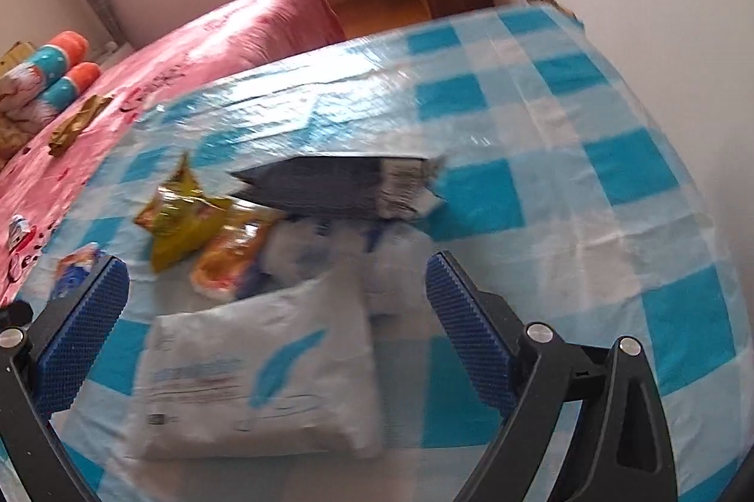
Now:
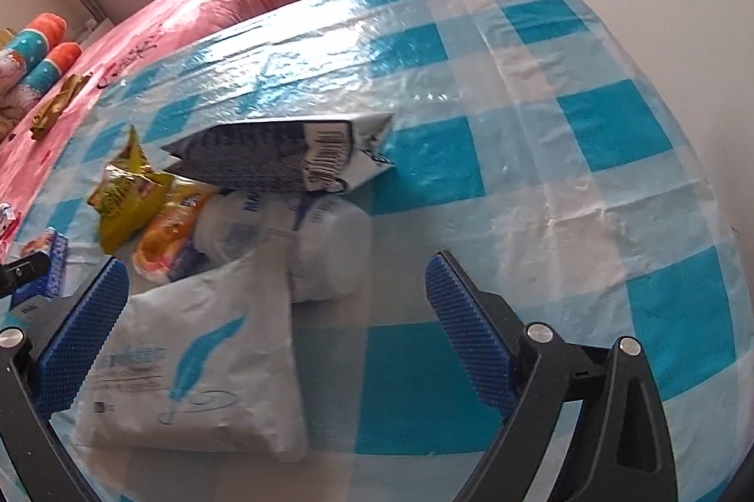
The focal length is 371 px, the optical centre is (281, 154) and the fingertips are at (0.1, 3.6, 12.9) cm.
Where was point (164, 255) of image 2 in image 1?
[229, 275]
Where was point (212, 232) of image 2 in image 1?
[281, 254]
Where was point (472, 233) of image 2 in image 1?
[514, 257]
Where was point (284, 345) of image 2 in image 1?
[363, 352]
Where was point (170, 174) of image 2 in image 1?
[234, 199]
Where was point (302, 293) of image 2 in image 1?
[377, 308]
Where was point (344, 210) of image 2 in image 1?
[414, 236]
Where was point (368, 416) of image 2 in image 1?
[433, 415]
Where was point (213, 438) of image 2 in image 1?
[295, 440]
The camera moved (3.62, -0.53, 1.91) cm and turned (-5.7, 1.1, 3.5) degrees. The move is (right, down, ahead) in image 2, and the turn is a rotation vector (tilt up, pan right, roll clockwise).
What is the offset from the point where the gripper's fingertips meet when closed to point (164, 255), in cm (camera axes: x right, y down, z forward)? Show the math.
Match in image 1: (229, 275)
Lens distortion: too large to triangulate
Depth ≈ 20.5 cm
Right of the camera ≈ -6.9 cm
Down from the camera ≈ 5.9 cm
From the fingertips = (right, down, depth) - fingertips = (-6.9, 5.9, 20.5) - (0.1, 3.6, 12.9) = (-7.0, 2.3, 7.6) cm
Between the fingers? no
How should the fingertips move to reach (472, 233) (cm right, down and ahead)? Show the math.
Match in image 1: (514, 257)
Lens distortion: too large to triangulate
Depth ≈ 14.5 cm
Right of the camera ≈ 8.4 cm
Down from the camera ≈ 3.5 cm
From the fingertips = (right, down, depth) - fingertips = (8.4, 3.5, 14.5) - (0.1, 3.6, 12.9) = (8.3, -0.1, 1.6) cm
Between the fingers? no
